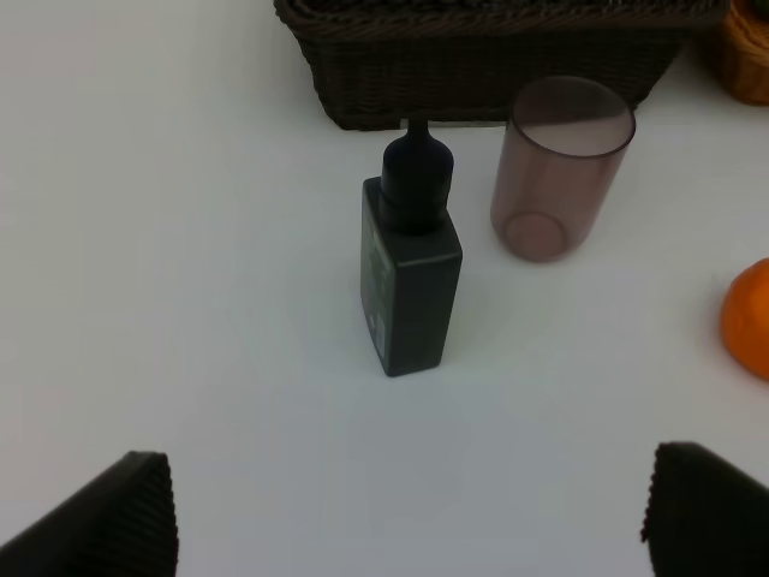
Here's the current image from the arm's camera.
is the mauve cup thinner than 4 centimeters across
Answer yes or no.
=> no
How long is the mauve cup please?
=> roughly 11.3 centimeters
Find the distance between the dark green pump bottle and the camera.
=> roughly 34.2 centimeters
